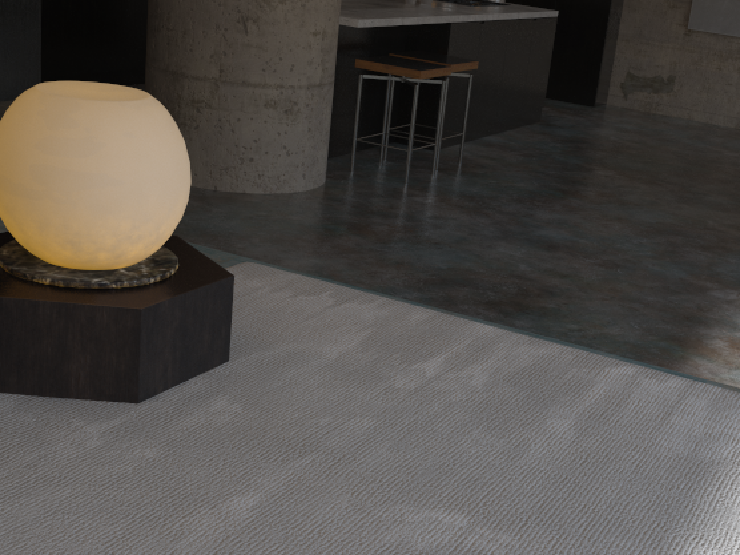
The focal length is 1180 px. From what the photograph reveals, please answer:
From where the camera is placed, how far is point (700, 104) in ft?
37.8

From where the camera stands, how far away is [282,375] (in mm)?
2976

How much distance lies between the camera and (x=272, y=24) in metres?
6.48

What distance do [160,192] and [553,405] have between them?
3.61 ft

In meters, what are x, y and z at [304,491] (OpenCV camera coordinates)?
(-0.13, 0.44, 2.40)

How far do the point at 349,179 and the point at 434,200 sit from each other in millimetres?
608

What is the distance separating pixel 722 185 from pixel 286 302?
577 cm

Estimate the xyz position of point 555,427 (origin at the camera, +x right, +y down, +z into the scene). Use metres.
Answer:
(0.45, 0.37, 2.84)

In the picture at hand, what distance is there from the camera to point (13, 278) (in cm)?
278

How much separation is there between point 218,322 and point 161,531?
84 centimetres

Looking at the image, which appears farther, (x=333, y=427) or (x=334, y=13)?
(x=334, y=13)

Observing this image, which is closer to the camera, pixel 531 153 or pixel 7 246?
pixel 7 246

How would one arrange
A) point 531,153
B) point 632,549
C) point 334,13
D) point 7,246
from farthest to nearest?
point 531,153 → point 334,13 → point 7,246 → point 632,549

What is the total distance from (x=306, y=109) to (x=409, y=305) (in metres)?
3.33

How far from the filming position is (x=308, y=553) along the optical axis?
2.16 metres

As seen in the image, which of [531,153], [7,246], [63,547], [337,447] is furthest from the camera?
[531,153]

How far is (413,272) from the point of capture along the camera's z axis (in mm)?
5586

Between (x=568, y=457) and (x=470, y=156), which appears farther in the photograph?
(x=470, y=156)

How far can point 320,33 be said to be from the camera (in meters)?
6.68

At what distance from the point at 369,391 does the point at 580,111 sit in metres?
8.83

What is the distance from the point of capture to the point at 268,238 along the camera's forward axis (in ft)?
19.3

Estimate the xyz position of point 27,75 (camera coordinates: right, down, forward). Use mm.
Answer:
(-1409, -831, 5054)

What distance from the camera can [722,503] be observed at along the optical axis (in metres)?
2.52
